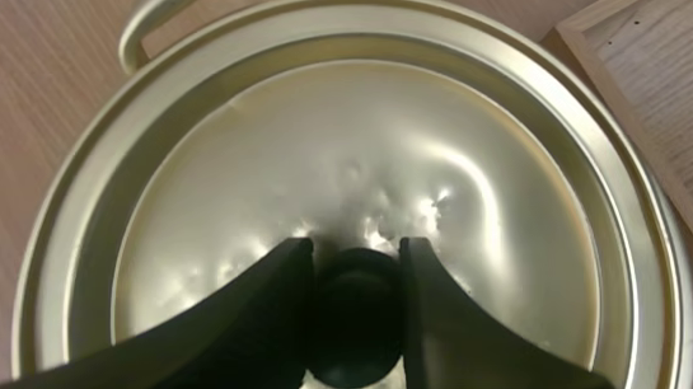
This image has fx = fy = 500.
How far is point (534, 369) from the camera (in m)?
0.06
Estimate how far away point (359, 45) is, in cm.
14.1
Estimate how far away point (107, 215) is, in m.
0.13
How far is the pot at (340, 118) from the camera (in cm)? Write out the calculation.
Physical size: about 16.4 cm
Edges: (68, 160), (674, 218)
Size in the image = sqrt((674 - 68)^2 + (218 - 160)^2) = 609 px
Distance from the camera = focal length * physical size / size in the image = 500 * 16.4 / 609 = 13.5 cm
